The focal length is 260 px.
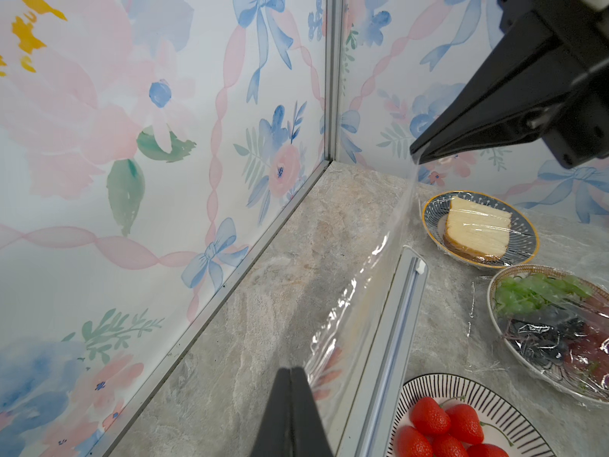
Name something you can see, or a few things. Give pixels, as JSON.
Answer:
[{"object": "long cream box", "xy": [397, 316]}]

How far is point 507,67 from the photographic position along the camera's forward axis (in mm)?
144

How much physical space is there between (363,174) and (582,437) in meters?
0.592

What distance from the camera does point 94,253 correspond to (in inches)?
11.39

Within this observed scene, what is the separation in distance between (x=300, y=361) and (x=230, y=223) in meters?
0.269

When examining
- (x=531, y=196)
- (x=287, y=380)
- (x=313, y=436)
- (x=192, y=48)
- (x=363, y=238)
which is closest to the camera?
(x=313, y=436)

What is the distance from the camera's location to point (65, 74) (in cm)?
22.8

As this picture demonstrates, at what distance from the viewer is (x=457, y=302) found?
1.550 feet

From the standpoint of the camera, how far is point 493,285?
0.449m

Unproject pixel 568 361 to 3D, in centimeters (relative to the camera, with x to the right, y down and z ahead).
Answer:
(35.7, 17.0, 36.4)

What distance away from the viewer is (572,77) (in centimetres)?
12.9

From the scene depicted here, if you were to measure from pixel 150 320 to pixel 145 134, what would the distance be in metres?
0.260

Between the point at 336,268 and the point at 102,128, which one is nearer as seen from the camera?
the point at 102,128

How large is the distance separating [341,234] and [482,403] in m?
0.354

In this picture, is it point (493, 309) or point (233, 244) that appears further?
point (233, 244)

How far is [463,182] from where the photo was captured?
0.716 meters

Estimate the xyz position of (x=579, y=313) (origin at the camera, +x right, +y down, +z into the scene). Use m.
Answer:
(0.403, 0.118, 0.395)

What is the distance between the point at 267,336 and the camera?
1.437ft
